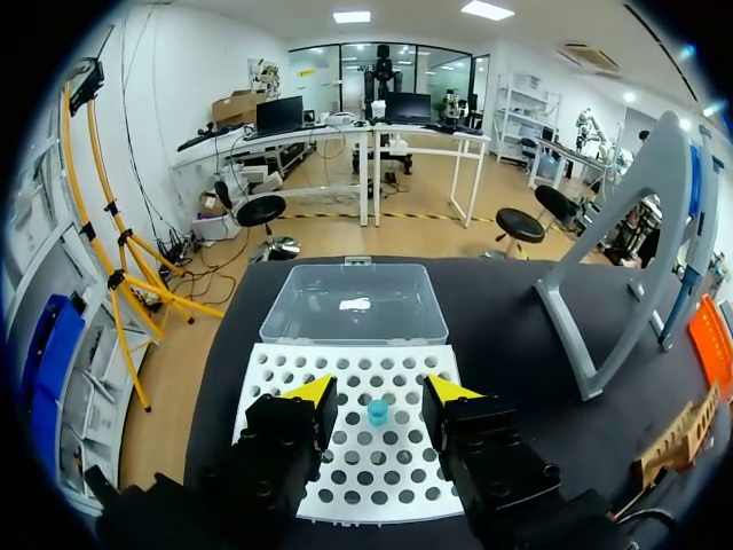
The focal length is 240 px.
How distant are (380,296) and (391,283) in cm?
1.6

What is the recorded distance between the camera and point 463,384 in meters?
0.191

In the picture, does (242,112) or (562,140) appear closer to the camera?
(242,112)

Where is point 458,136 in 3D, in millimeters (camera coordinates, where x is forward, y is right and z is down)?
(1248, 499, -937)

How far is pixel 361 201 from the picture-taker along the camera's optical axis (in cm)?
163.7

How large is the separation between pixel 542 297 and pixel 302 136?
1491 mm

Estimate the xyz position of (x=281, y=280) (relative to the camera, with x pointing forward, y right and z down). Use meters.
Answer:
(0.277, -0.117, -0.008)

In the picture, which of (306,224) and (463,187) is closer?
(306,224)

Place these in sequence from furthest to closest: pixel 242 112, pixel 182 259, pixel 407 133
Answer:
pixel 242 112 → pixel 182 259 → pixel 407 133

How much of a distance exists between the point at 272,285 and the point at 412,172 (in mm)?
2809

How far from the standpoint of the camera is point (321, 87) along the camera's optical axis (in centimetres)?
381.1

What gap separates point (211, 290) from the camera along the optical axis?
1.309m

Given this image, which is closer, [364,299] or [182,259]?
[364,299]

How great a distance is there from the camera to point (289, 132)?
4.048 ft

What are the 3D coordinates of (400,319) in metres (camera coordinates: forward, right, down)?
(0.214, 0.019, 0.028)

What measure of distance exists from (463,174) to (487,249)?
164.4 centimetres

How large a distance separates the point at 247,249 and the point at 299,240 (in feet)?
1.328

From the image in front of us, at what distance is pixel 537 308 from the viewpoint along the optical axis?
25.1 centimetres

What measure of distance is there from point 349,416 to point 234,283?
153.1 centimetres

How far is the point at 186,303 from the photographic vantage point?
93.9cm

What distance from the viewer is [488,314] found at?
0.245 meters

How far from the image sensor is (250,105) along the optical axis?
6.518ft

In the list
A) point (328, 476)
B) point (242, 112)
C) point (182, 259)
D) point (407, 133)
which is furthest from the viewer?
point (242, 112)
